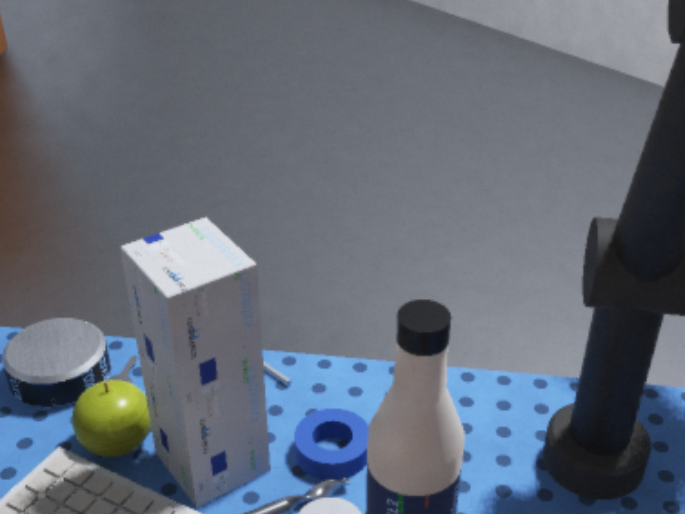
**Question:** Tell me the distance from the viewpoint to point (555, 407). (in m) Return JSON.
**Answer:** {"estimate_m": 0.787}

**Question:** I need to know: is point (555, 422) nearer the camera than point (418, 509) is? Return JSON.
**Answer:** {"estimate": false}

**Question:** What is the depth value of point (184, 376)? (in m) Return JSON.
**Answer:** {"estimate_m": 0.627}

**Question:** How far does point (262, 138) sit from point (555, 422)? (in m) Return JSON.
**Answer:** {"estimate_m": 2.228}

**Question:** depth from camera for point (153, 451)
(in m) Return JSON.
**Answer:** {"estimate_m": 0.748}

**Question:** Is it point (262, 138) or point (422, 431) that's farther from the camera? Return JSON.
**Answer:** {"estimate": "point (262, 138)"}

